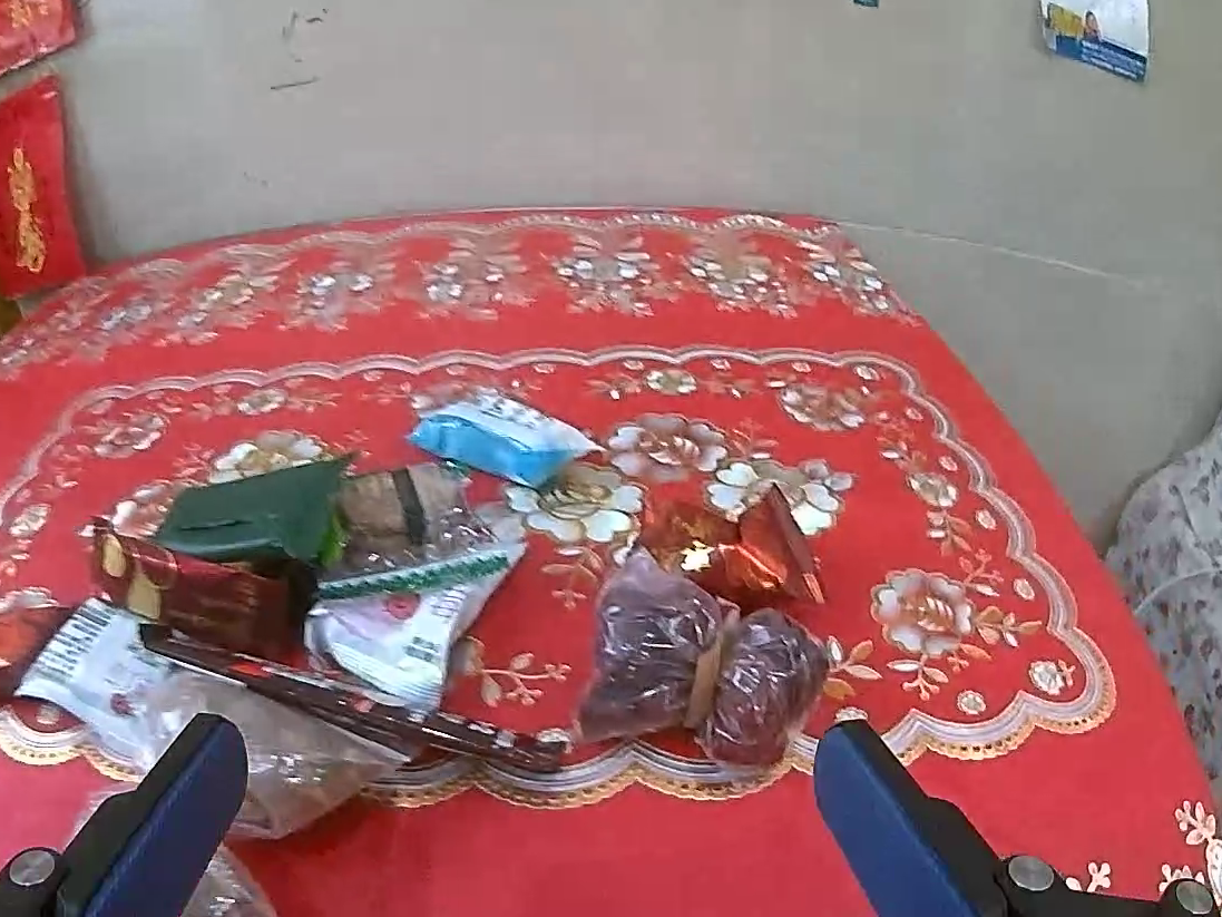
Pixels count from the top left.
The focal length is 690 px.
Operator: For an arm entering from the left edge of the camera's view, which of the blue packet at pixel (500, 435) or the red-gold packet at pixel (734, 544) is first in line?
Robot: the blue packet
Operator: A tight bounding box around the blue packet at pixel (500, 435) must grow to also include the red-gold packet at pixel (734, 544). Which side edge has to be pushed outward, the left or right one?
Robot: right
